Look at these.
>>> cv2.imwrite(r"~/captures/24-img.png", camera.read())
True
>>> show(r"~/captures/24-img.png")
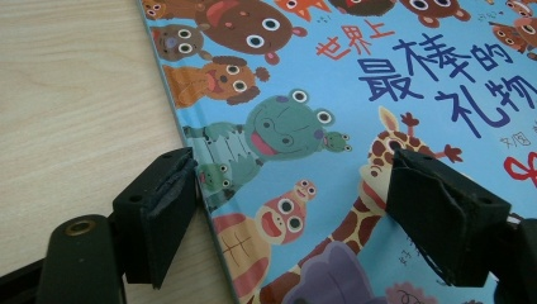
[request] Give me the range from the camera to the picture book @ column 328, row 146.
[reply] 10.4 cm.
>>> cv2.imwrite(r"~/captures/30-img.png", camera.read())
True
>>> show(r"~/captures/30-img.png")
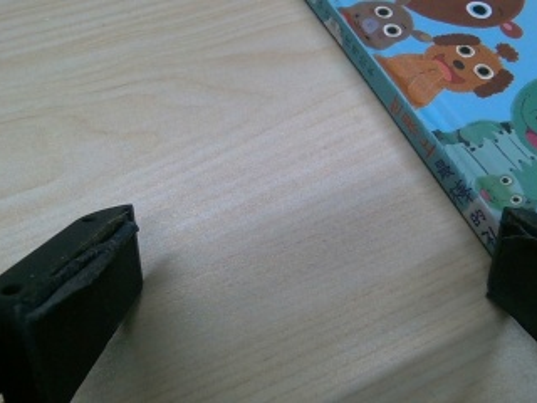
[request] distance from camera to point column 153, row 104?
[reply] 12.5 cm.
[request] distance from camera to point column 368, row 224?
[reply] 10.3 cm.
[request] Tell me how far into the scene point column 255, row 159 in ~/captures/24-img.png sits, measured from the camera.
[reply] 9.7 cm.
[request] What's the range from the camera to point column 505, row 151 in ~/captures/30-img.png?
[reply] 10.8 cm.
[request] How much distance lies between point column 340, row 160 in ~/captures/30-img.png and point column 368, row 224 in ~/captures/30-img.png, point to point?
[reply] 2.3 cm.
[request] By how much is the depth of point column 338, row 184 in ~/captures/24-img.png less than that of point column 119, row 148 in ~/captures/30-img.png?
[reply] 2.0 cm.
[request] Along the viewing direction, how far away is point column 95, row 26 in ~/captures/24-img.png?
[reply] 14.1 cm.
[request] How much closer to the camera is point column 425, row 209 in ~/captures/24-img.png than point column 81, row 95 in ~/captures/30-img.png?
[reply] 5.3 cm.
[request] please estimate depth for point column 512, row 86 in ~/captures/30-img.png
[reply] 11.9 cm.
